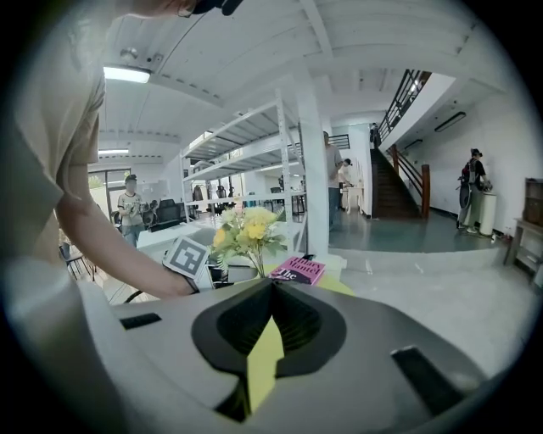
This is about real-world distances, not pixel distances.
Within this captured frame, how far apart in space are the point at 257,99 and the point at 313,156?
156.7 centimetres

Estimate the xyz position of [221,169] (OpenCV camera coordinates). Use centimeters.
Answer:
(-66.3, -59.8, 159.3)

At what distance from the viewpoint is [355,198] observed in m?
4.036

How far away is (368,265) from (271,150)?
60.90 inches

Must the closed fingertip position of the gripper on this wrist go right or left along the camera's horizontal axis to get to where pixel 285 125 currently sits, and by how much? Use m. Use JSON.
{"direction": "right", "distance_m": 0.130}

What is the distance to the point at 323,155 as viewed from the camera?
4.168 ft

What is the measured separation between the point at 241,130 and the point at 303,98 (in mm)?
857

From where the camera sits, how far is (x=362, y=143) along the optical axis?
2.616 m

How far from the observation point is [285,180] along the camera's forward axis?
1.032m

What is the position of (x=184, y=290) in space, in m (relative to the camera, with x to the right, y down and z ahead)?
(-0.161, 0.142, 0.189)

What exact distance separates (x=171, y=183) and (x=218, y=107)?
4187 millimetres

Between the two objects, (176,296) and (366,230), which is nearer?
(176,296)

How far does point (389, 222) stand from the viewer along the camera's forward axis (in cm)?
225.9

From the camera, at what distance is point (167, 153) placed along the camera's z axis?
3.494 metres

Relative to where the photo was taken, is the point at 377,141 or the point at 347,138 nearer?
the point at 377,141

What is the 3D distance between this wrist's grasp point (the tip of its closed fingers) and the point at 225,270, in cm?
18.4

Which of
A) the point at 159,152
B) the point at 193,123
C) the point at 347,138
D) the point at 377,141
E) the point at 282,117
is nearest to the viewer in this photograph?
the point at 282,117

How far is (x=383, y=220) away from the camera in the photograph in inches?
96.45

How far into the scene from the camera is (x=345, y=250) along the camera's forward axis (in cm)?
151.6

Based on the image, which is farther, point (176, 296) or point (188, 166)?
point (188, 166)

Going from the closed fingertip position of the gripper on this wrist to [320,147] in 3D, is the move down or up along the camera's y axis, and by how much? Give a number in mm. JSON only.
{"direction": "up", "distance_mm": 773}

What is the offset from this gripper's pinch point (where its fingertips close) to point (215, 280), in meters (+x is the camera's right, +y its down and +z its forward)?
(-0.111, 0.088, 0.134)

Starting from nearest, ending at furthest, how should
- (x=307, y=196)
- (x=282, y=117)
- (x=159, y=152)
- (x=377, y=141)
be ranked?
(x=282, y=117)
(x=307, y=196)
(x=159, y=152)
(x=377, y=141)

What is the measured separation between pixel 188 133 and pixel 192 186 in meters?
3.228

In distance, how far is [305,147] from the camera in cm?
131.9

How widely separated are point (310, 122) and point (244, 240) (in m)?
1.536

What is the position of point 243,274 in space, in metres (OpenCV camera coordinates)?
(-0.065, 0.138, 0.272)
